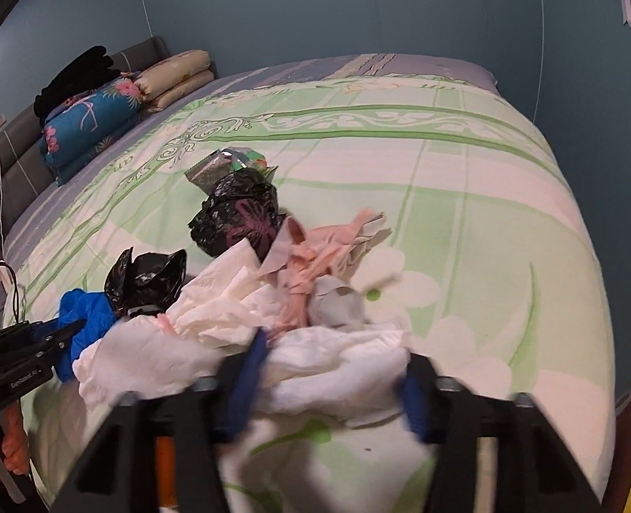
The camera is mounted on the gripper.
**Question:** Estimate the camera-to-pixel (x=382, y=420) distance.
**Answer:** 9.9 cm

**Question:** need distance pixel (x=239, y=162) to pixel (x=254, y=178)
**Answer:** 7.6 cm

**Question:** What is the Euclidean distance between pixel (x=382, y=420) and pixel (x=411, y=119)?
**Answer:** 31.7 cm

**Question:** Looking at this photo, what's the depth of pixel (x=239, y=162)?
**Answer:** 24.9 cm

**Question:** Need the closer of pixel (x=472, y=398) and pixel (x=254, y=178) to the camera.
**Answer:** pixel (x=472, y=398)

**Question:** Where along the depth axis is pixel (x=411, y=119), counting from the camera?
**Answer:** 28.6 cm

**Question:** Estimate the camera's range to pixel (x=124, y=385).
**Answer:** 9.5 cm

